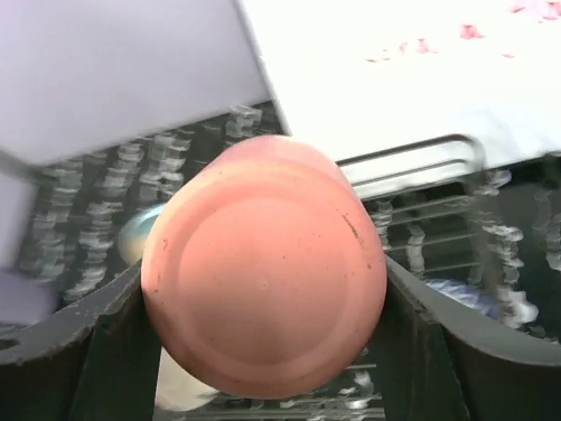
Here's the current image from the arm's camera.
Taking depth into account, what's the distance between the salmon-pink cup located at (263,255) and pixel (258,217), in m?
0.009 m

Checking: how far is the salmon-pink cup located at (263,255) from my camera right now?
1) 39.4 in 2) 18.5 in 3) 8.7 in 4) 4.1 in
4) 4.1 in

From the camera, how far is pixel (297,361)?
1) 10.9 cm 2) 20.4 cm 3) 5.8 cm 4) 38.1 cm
1) 10.9 cm

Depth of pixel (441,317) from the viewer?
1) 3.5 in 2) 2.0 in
1) 3.5 in

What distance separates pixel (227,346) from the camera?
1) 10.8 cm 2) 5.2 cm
1) 10.8 cm

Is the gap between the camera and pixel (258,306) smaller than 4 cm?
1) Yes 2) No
2) No

